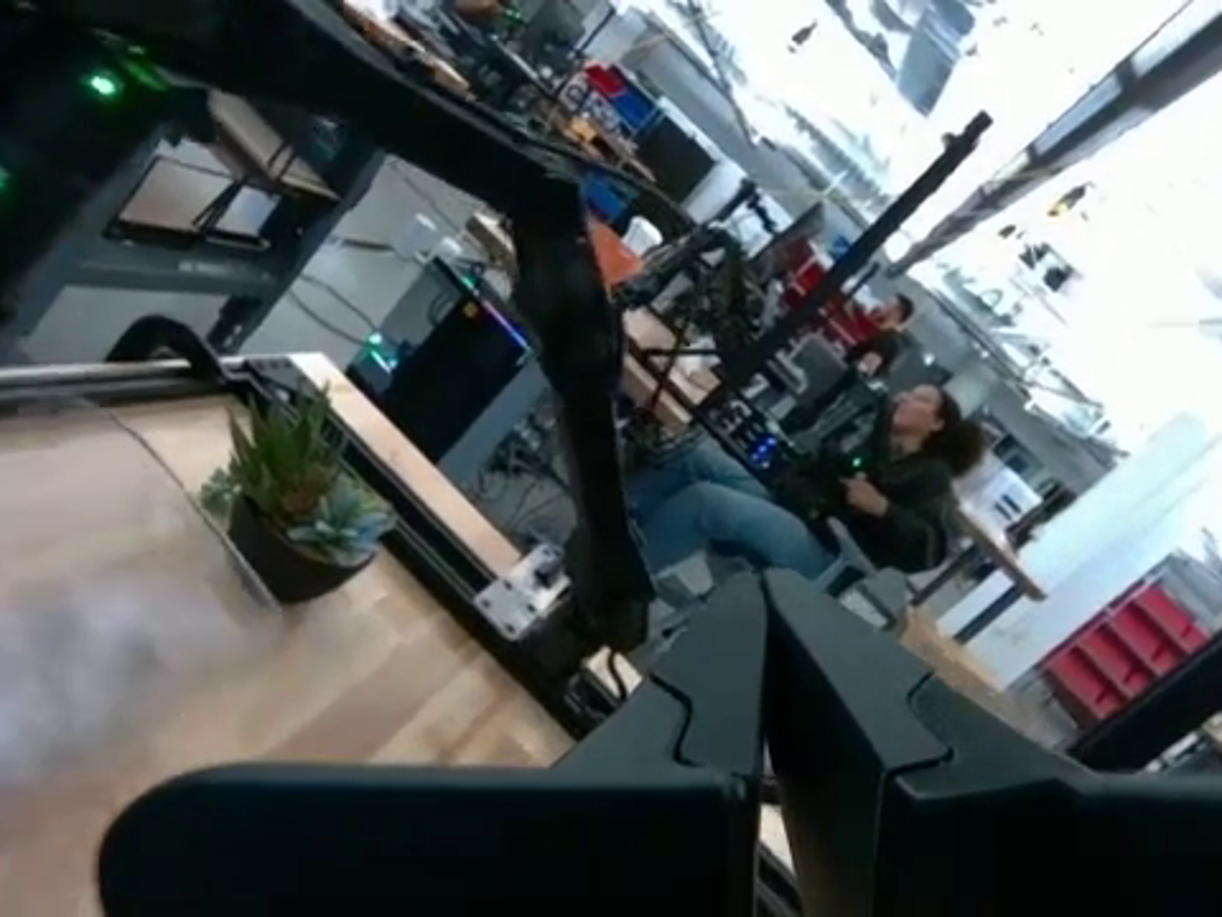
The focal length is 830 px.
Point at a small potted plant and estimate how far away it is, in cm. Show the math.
Location: (309, 520)
Edges: (250, 424), (339, 584)
Size in pixels = sqrt((339 - 250)^2 + (584 - 424)^2) = 183 px
Actual size ≈ 12.5 cm
Depth = focal length * actual size / size in pixels = 830 * 12.5 / 183 = 56.7 cm
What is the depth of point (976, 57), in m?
4.633
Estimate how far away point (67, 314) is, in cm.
161.5
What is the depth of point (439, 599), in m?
0.740
